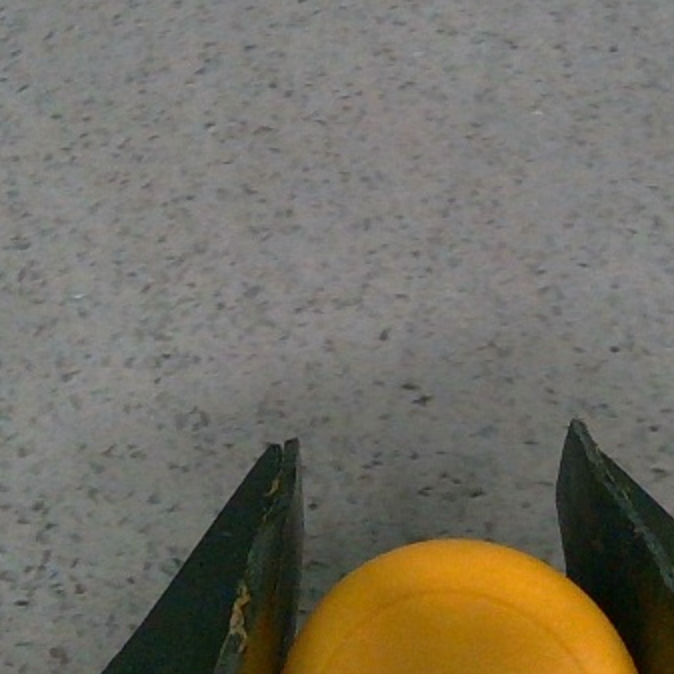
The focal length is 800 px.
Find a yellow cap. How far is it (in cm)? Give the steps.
Pixel: (455, 651)
Opposite edges: (293, 651), (625, 651)
Apparent span = 625 - 293 = 332 px
Real span ≈ 3.2 cm
Distance = focal length × real span / apparent span = 800 × 3.2 / 332 = 7.7 cm
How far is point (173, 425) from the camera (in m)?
0.167
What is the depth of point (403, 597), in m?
0.077
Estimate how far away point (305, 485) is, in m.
0.161
